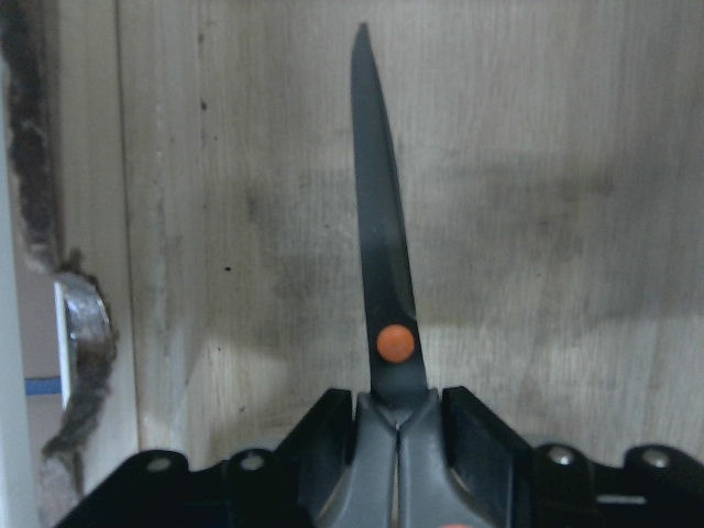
### Which is closer: point column 515, row 468, point column 130, row 381?
point column 515, row 468

### Of point column 553, row 80 and point column 108, row 130, which lies nearer to the camera?
point column 108, row 130

### distance camera point column 660, row 125
15.9cm

### Work out how far point column 144, row 174 is from the camera's viewpoint.
12.4cm

### Estimate, in the real 3D scene, the distance from point column 130, row 381 to point column 515, row 468.
9.0cm

### Estimate the distance from the camera to point column 306, row 493.
10.5cm

